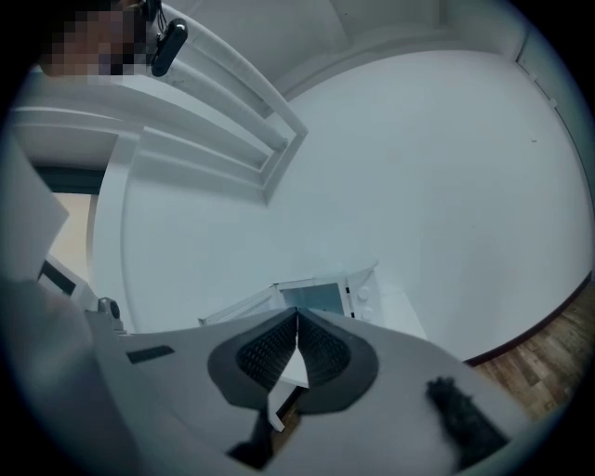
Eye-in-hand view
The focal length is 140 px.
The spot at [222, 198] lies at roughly 30.9 in from the camera.
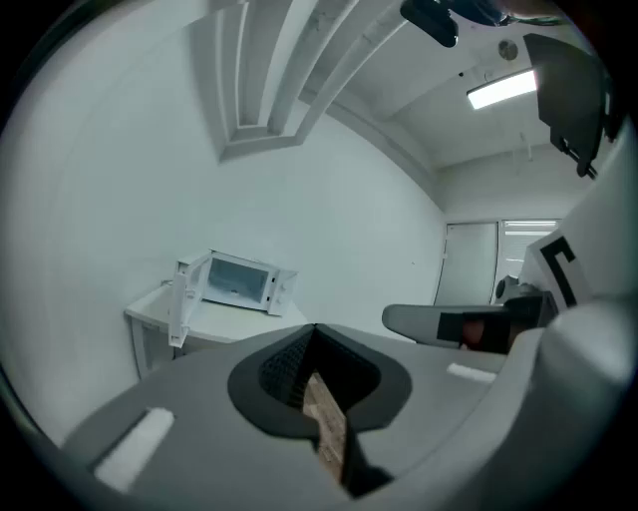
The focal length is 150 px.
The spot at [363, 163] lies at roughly 54.0 in from the camera.
